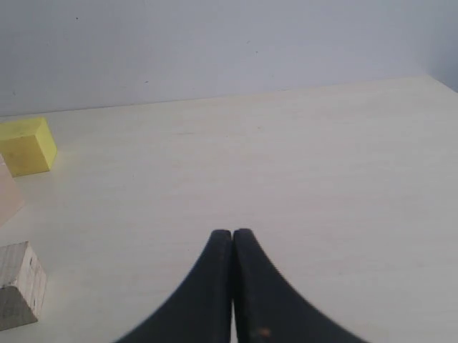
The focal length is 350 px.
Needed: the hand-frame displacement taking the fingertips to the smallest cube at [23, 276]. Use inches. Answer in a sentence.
It's 6.7in left, 4.8in down and 5.6in forward.
